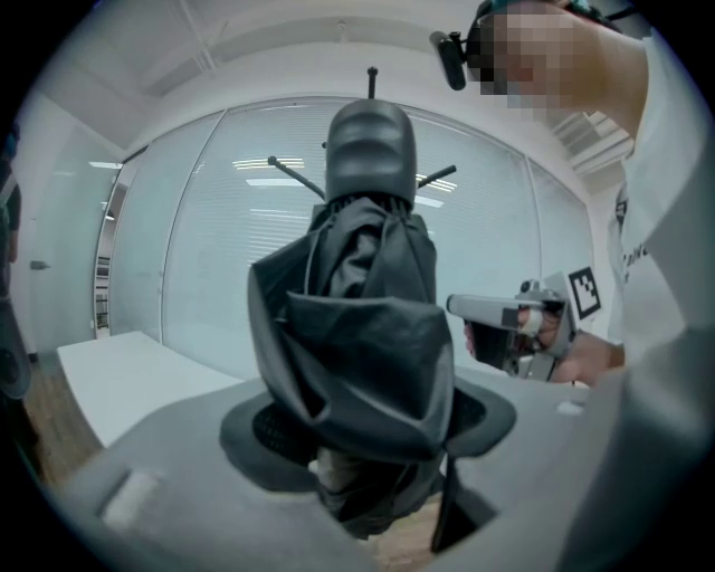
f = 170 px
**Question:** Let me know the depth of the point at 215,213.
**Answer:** About 0.825 m.

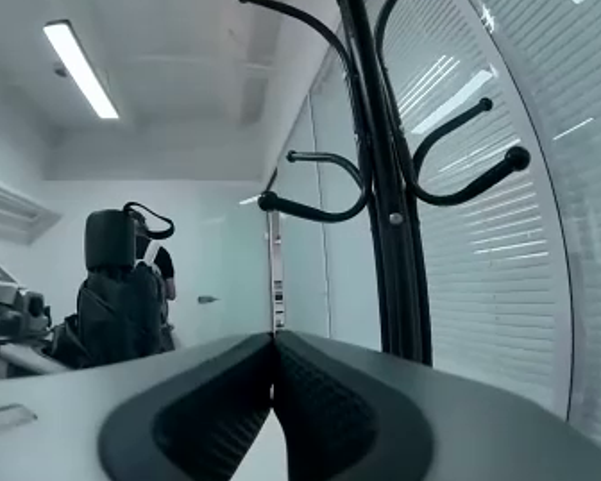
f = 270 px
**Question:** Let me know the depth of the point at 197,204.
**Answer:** About 4.002 m.

